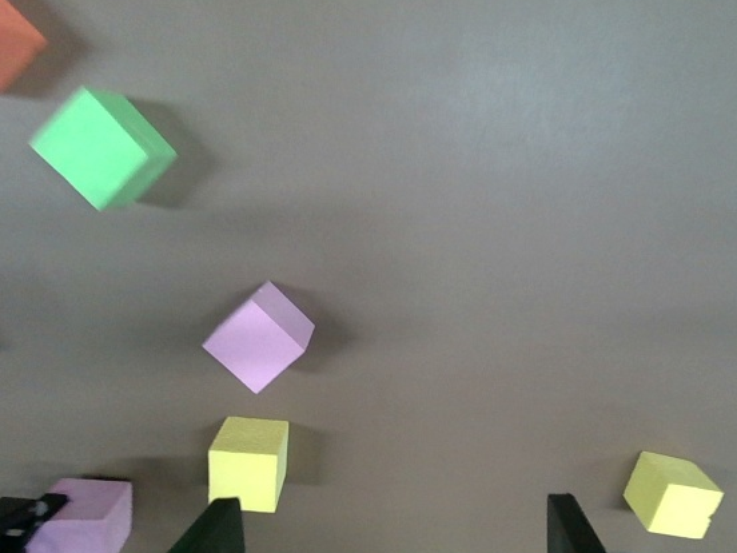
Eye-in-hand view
If the yellow block at <674, 500> were picked up and set down at the red block at <22, 40>, it would have traveled across the image to the left.
In this photo, the way the green block at <96, 140> must go, left or right, to reach the yellow block at <674, 500> is right.
The way the red block at <22, 40> must go, vertically in the frame, to land at the green block at <96, 140> is down.
Horizontally, the gripper falls on this side of the pale pink block at <265, 334> in the photo: right
